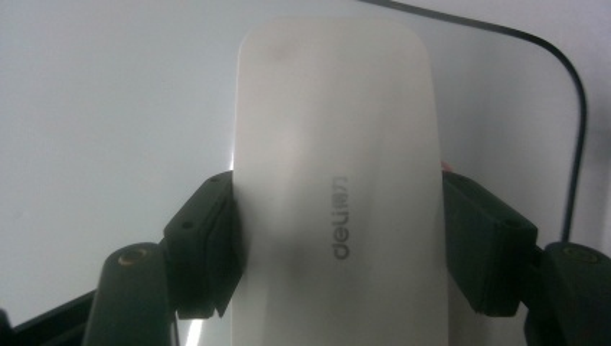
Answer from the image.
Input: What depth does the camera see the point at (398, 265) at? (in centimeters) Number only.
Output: 8.5
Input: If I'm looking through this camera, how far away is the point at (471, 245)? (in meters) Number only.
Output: 0.075
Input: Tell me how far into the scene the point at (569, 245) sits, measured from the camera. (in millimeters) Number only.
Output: 65
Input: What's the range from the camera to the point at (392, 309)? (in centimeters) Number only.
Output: 8.4
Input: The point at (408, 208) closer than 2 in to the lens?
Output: no
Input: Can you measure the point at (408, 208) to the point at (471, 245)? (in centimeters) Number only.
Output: 1.8
